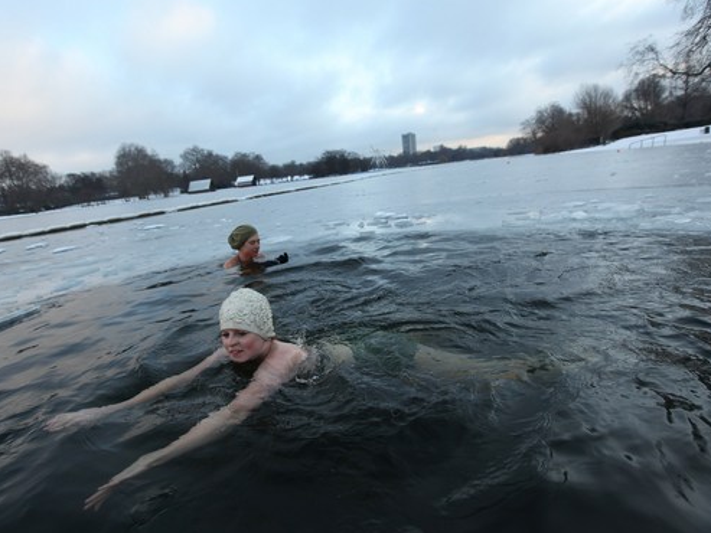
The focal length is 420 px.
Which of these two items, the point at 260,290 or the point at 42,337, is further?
the point at 260,290

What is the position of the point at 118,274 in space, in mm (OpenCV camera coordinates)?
(-5067, 174, 8814)

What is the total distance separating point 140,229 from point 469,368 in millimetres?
18424

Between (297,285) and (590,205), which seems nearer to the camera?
(297,285)

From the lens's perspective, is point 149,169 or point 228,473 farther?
point 149,169

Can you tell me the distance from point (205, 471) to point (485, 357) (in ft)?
7.35

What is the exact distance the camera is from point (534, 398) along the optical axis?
2.77m

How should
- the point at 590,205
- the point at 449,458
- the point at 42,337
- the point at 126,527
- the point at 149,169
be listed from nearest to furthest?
the point at 126,527 → the point at 449,458 → the point at 42,337 → the point at 590,205 → the point at 149,169

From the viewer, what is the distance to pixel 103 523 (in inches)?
79.6

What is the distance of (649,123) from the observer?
202 ft

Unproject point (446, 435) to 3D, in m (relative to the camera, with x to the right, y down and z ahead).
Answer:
(0.53, 1.00, 2.51)

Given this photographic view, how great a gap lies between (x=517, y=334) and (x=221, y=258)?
7.45 meters

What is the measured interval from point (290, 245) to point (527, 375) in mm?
8134

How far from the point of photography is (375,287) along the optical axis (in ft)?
20.0

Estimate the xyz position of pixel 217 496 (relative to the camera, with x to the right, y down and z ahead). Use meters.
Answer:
(-0.73, 1.21, 2.18)

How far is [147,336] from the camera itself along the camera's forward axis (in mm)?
4834

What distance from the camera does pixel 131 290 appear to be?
7313 mm

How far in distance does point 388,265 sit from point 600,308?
3676 millimetres

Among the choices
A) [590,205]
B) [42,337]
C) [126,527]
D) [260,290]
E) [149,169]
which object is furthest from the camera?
[149,169]

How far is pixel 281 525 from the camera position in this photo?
198cm

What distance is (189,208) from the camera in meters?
29.0

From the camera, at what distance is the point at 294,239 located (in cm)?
1144

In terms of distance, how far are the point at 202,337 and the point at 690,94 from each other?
2402 centimetres
